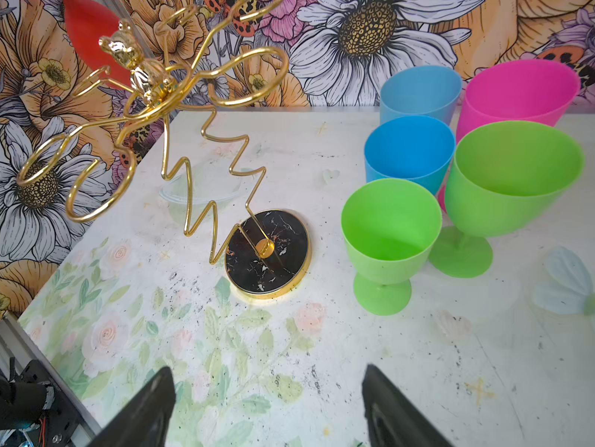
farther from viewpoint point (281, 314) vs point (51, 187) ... point (51, 187)
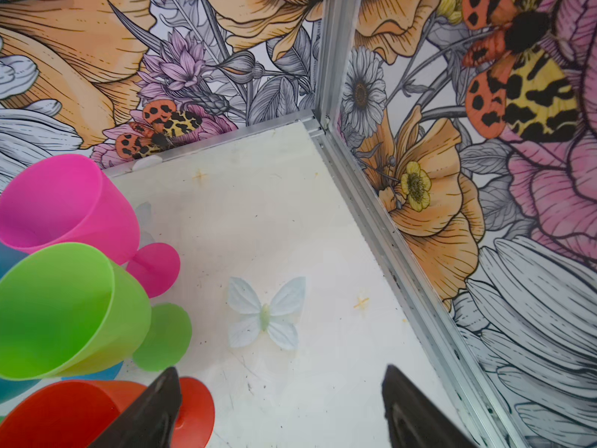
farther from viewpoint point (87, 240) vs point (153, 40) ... point (153, 40)
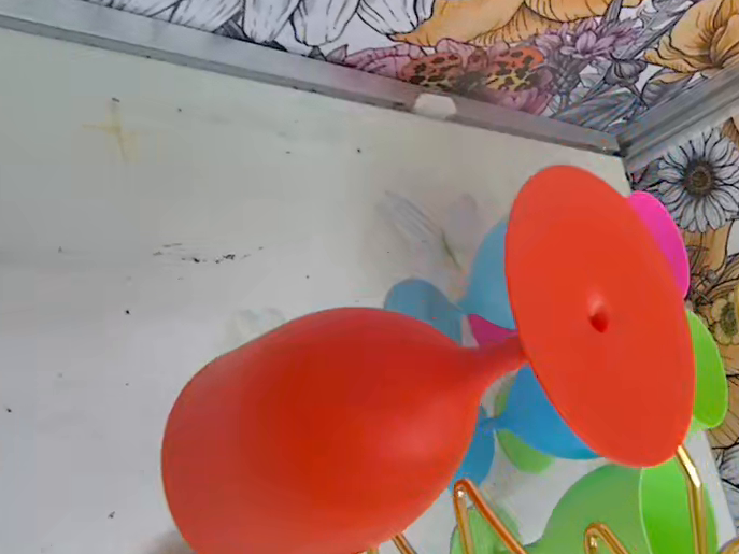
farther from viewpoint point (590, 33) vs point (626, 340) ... point (590, 33)
